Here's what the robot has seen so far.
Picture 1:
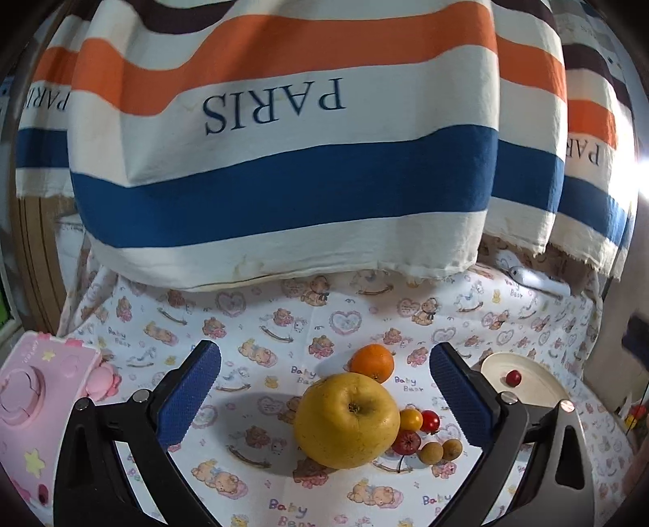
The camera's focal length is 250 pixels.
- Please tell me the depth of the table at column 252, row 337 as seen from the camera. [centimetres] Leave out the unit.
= 28.7
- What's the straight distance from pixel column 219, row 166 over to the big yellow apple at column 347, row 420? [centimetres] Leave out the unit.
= 22.6
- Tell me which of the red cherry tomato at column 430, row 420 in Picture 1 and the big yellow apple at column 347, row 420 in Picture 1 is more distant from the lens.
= red cherry tomato
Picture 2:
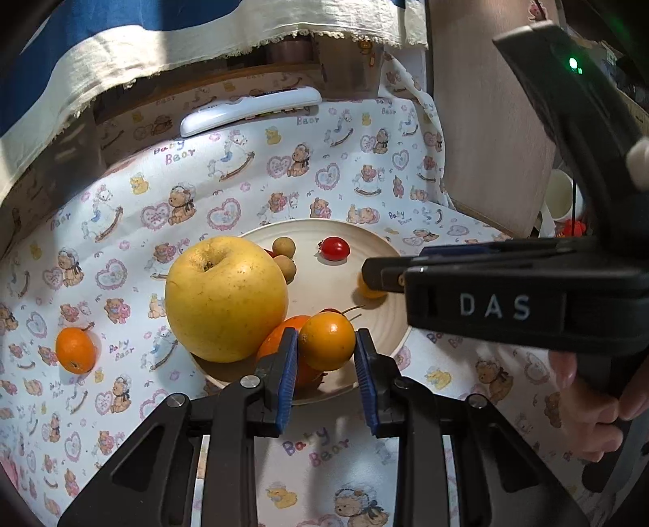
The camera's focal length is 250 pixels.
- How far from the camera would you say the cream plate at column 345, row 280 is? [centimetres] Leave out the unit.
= 22.9
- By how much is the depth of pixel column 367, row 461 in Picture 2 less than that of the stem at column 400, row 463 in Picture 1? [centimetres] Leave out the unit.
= 5.8
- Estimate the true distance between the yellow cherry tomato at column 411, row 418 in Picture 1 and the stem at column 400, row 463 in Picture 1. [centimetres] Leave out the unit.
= 4.9
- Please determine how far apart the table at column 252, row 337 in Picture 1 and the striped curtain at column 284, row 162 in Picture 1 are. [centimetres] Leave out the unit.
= 20.3
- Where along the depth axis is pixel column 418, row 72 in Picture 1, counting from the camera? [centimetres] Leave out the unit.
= 15.0
